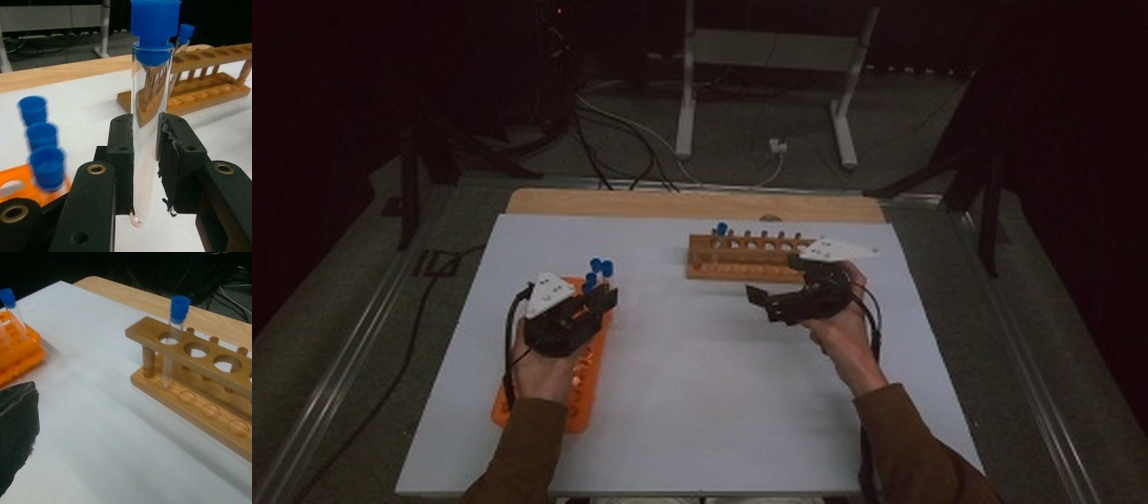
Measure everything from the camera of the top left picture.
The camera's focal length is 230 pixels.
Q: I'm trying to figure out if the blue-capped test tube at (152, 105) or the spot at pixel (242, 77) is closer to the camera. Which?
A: The blue-capped test tube at (152, 105)
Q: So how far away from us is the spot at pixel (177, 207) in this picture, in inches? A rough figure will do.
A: 3 in
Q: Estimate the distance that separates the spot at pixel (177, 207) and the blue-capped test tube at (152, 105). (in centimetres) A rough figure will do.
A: 4 cm
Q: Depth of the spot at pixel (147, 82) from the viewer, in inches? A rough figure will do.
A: 3 in
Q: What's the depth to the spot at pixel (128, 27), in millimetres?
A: 2460 mm
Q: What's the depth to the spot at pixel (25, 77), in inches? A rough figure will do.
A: 16 in
